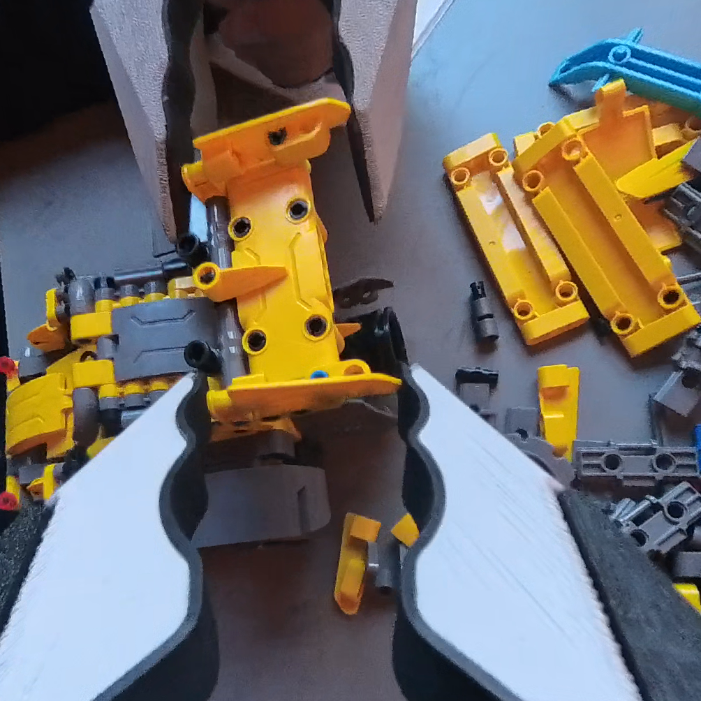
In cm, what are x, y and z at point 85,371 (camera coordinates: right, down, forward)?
(-8.3, 0.8, 17.0)

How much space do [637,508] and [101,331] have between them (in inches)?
7.28

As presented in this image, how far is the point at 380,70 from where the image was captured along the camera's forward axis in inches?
6.07

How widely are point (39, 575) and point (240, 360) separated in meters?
0.087

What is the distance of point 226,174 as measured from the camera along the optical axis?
0.515ft

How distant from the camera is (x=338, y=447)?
9.16 inches

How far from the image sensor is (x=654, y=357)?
21.4 cm

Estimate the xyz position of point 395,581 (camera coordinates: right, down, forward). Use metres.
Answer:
(0.017, 0.088, 0.202)

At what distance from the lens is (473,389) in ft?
0.737

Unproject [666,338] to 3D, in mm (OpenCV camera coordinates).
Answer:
(108, -1, 205)

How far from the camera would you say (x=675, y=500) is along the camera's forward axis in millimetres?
188

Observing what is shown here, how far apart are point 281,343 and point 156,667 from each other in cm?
9.7

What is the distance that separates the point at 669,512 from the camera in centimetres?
19.1

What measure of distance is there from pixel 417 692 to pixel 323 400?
0.241 feet

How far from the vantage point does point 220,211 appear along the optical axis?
0.164m

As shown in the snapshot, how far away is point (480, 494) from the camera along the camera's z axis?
94mm
